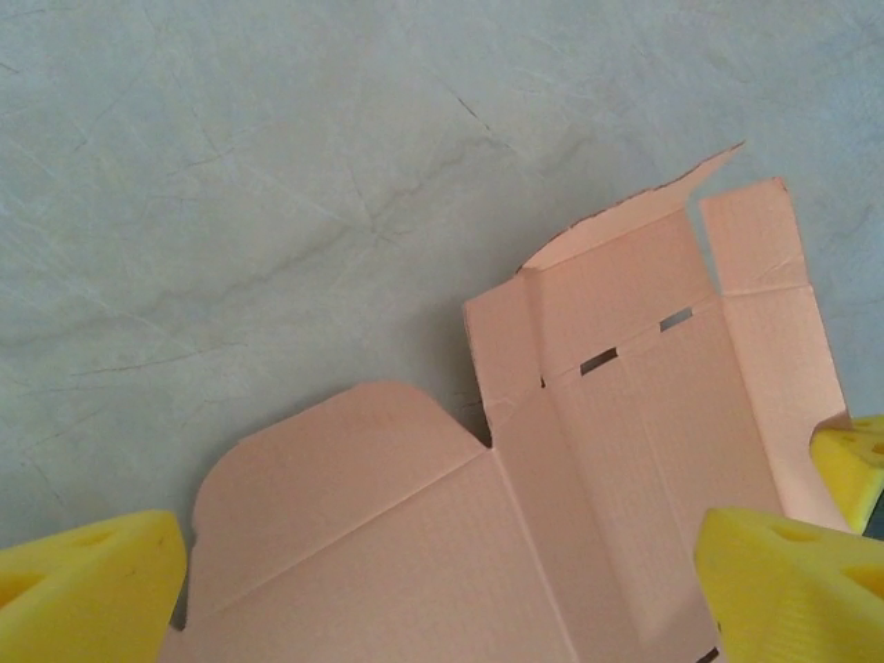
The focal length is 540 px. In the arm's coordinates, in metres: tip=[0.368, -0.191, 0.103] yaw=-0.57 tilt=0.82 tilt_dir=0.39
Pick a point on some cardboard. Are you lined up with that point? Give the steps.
Cardboard: at (652, 399)
Going straight down, the gripper lands at: (300, 498)
Gap right in the image ≈ 0.149 m
Gap up in the image ≈ 0.033 m
Image right, in the arm's axes = (cos(yaw), sin(yaw)) = (cos(-0.57), sin(-0.57)) = (0.842, -0.540)
Image up, in the arm's axes = (-sin(yaw), cos(yaw)) = (0.540, 0.842)
Move = gap right × image right + gap up × image up = 0.149 × (0.842, -0.540) + 0.033 × (0.540, 0.842) = (0.143, -0.053) m
Goal = tip + move = (0.368, -0.191) + (0.143, -0.053) = (0.511, -0.244) m
Distance to move = √(0.143² + (-0.053)²) = 0.153 m
Lined up (within 0.02 m)? 0.153 ≥ 0.02, so no
